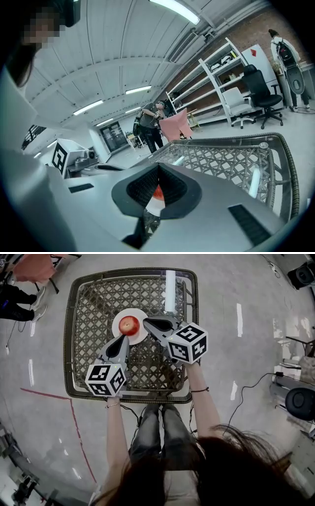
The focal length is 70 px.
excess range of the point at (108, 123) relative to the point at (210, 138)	4.39 m
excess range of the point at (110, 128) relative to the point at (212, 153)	4.51 m
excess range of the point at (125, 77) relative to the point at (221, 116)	0.41 m
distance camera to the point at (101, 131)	4.68 m
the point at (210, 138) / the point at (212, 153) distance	0.10 m
